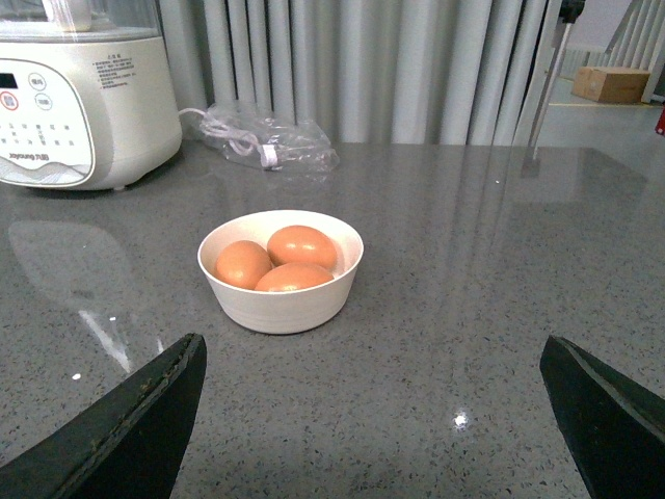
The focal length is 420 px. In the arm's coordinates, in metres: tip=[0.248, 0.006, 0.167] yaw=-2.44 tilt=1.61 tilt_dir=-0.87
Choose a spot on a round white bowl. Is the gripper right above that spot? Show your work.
Round white bowl: at (287, 312)
Spot straight below the gripper: below the image
Error right in the image ≈ -0.039 m
Error up in the image ≈ 0.139 m
Image right, in the arm's axes = (cos(yaw), sin(yaw)) = (cos(-2.44), sin(-2.44)) = (-0.764, -0.645)
Image up, in the arm's axes = (-sin(yaw), cos(yaw)) = (0.645, -0.764)
Move = error right × image right + error up × image up = -0.039 × (-0.764, -0.645) + 0.139 × (0.645, -0.764) = (0.119, -0.081) m
Target = tip + move = (0.248, 0.006) + (0.119, -0.081) = (0.367, -0.075) m
Length of the move = √(0.119² + (-0.081)²) = 0.144 m
Lined up (within 0.02 m)? 0.144 ≥ 0.02, so no
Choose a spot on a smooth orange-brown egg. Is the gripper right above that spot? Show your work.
Smooth orange-brown egg: at (296, 276)
Spot straight below the gripper: below the image
Error right in the image ≈ -0.035 m
Error up in the image ≈ 0.157 m
Image right, in the arm's axes = (cos(yaw), sin(yaw)) = (cos(-2.44), sin(-2.44)) = (-0.764, -0.645)
Image up, in the arm's axes = (-sin(yaw), cos(yaw)) = (0.645, -0.764)
Move = error right × image right + error up × image up = -0.035 × (-0.764, -0.645) + 0.157 × (0.645, -0.764) = (0.128, -0.097) m
Target = tip + move = (0.248, 0.006) + (0.128, -0.097) = (0.376, -0.091) m
Length of the move = √(0.128² + (-0.097)²) = 0.161 m
Lined up (within 0.02 m)? 0.161 ≥ 0.02, so no
